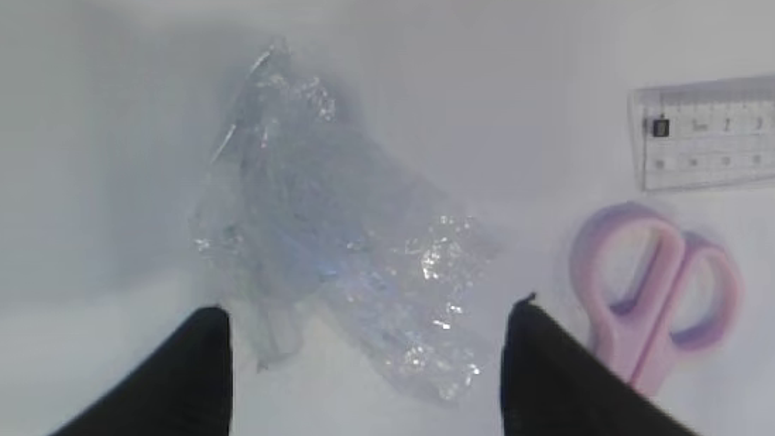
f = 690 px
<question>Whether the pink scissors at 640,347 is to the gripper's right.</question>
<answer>yes</answer>
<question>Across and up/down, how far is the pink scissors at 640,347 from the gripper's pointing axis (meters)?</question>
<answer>right: 0.073 m, down: 0.039 m</answer>
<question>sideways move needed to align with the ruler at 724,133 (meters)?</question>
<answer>right: 0.097 m</answer>
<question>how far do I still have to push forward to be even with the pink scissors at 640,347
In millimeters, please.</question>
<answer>around 57 mm</answer>
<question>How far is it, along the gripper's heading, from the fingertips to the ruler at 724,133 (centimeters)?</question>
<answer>around 8.0 cm</answer>
